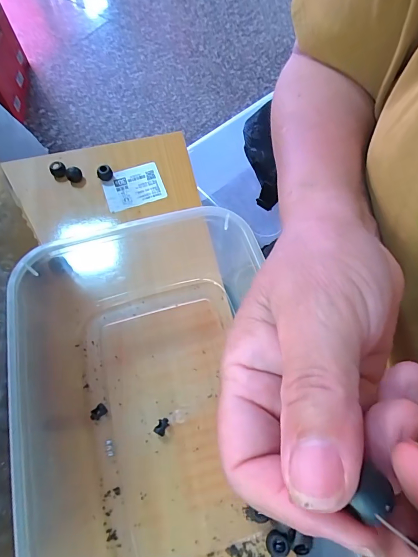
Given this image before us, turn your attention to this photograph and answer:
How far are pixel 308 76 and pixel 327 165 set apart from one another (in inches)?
4.12

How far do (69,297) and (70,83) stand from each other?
1201 mm

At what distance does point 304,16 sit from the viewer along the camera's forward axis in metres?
0.247

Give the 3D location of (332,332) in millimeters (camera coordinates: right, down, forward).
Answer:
(38, 17, 109)

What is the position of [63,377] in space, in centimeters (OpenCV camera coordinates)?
(-11.6, 7.9, 28.3)

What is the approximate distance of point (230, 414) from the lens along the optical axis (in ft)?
0.389

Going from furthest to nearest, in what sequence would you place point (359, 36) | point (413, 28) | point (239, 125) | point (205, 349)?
point (239, 125) > point (205, 349) > point (359, 36) > point (413, 28)

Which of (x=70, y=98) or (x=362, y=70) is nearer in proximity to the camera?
(x=362, y=70)

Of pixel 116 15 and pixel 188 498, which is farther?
pixel 116 15

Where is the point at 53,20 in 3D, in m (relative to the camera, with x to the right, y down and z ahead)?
(-0.623, -1.035, 1.430)

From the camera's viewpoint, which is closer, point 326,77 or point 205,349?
point 326,77

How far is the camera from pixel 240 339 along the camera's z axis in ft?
0.425

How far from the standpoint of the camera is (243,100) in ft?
3.692

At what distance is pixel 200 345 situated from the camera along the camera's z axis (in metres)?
0.295

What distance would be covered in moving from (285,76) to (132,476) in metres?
0.315

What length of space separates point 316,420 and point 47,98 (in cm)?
139.0

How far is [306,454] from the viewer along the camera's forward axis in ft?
0.313

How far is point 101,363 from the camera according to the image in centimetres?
29.0

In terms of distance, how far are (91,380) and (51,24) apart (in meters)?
1.655

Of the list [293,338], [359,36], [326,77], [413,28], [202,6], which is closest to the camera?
[293,338]

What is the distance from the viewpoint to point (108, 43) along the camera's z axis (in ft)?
4.328

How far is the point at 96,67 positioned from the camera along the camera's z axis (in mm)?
1246

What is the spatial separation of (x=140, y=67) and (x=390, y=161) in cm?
129.4
